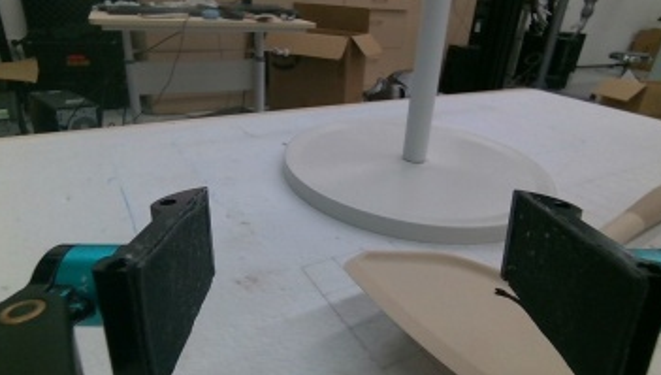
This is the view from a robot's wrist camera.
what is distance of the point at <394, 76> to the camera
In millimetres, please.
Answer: 2883 mm
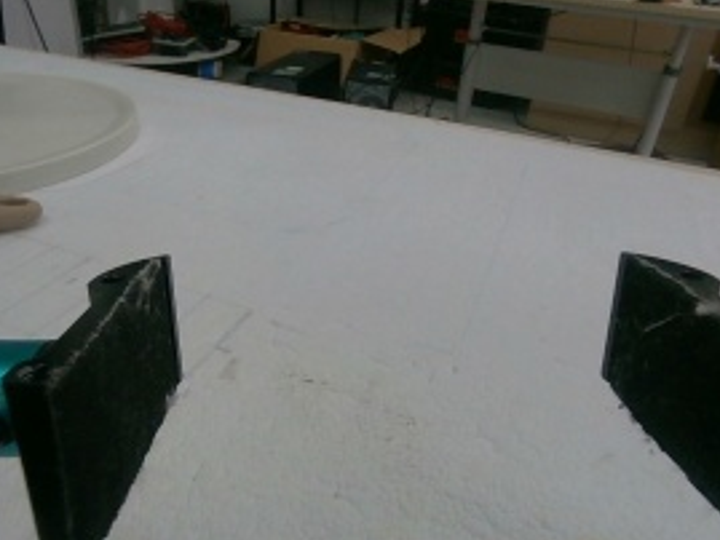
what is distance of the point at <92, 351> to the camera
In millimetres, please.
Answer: 69 mm
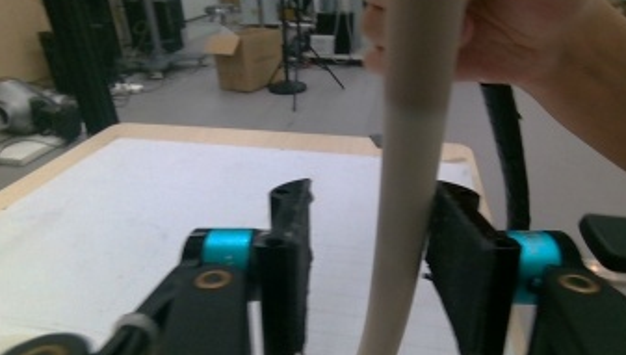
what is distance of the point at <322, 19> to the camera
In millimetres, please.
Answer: 3781 mm
